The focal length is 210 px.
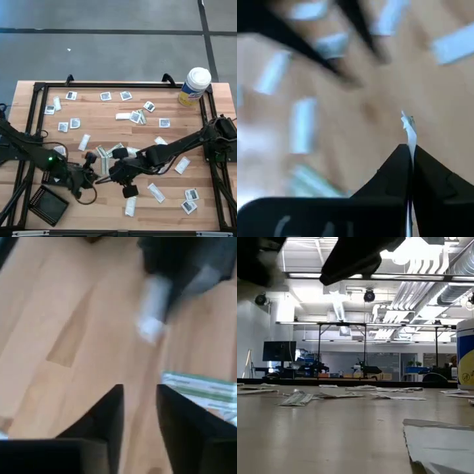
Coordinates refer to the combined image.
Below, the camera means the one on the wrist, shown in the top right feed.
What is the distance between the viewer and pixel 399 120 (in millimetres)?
252

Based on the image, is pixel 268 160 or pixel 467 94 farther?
pixel 268 160

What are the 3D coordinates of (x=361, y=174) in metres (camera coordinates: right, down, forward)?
(0.008, 0.066, 0.252)

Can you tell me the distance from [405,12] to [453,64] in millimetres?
125

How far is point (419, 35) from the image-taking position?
0.282 m

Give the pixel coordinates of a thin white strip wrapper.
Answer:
[408,126]

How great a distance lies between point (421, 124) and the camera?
0.235 m

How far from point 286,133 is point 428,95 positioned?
218 millimetres

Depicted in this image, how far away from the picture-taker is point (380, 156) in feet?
0.812

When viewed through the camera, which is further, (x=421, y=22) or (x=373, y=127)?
(x=421, y=22)

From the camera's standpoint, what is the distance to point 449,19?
0.266 m

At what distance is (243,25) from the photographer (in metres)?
0.102

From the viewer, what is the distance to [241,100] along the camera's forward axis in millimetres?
432

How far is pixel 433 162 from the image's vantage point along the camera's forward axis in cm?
8.0

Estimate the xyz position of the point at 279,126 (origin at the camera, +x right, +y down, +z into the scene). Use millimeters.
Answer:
(-115, 13, 354)

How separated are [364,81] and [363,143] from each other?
0.295 ft

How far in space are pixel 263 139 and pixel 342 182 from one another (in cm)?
16.8

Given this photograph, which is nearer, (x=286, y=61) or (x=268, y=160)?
(x=268, y=160)
